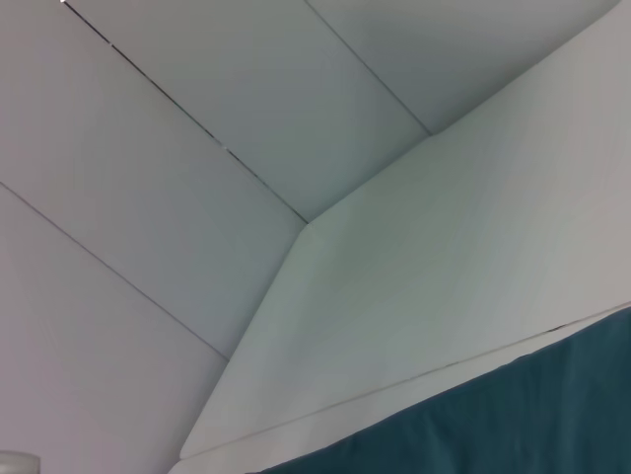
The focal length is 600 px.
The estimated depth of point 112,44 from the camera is 44.2 in.
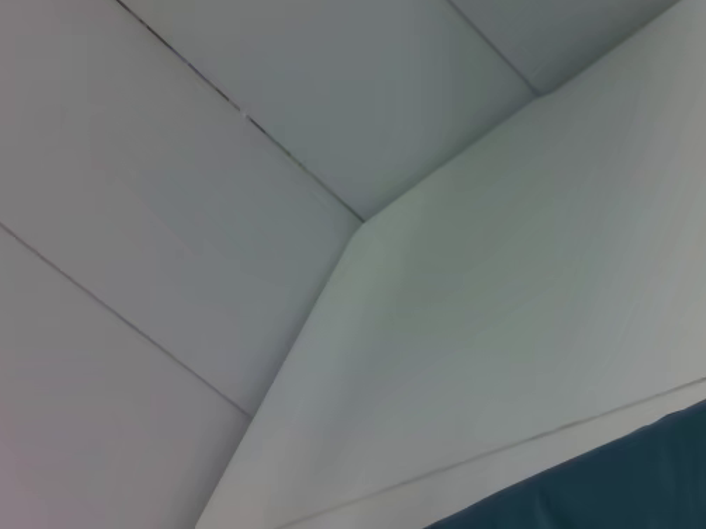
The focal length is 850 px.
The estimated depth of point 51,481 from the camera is 36.4 in.
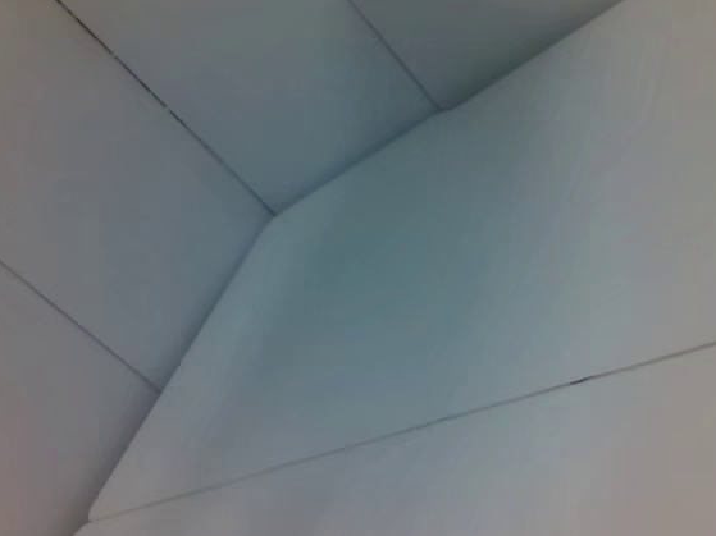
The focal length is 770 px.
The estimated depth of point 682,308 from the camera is 18.2 in.
